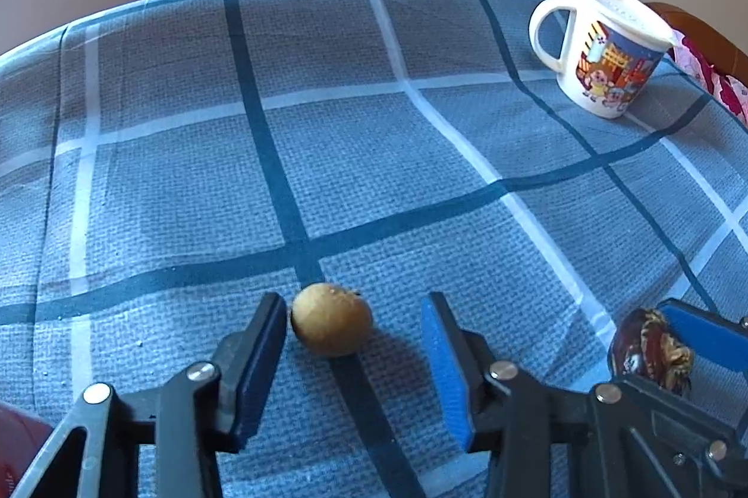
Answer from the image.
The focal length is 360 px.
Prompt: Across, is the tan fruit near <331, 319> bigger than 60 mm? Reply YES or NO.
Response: NO.

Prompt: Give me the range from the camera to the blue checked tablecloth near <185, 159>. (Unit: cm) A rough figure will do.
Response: Approximately 18 cm.

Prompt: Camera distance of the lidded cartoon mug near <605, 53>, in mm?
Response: Roughly 208 mm.

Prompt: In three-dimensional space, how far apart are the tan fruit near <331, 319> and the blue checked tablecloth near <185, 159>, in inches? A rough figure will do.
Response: Just about 5 in.

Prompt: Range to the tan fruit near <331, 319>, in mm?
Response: That's 109 mm.

